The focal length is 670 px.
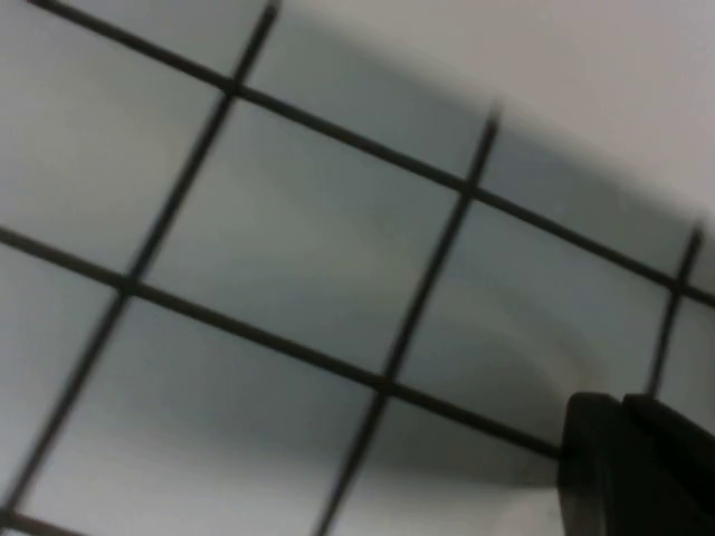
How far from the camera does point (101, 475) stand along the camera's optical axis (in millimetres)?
130

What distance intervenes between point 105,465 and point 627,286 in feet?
0.382

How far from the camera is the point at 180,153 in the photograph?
0.140 metres

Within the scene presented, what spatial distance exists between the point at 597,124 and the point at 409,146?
4.6 centimetres

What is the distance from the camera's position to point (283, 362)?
0.140 metres

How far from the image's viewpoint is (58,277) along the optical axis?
0.134 metres

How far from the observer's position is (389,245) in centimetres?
14.6

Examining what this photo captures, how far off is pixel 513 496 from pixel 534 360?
2.9cm

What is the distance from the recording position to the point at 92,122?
0.139m

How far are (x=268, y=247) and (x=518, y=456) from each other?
6.9 cm

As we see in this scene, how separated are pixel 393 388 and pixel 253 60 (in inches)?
3.05

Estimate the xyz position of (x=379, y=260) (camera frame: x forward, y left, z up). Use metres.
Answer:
(0.145, -0.006, 0.004)

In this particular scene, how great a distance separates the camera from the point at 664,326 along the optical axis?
15.2 centimetres

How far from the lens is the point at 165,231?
13.7cm

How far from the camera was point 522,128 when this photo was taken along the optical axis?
0.156m

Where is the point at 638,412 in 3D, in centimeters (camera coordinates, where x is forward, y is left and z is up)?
(10.3, -4.3, -2.0)

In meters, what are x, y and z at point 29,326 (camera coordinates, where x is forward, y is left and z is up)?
(0.132, 0.063, -0.010)

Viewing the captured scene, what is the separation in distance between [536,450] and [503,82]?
3.28 inches
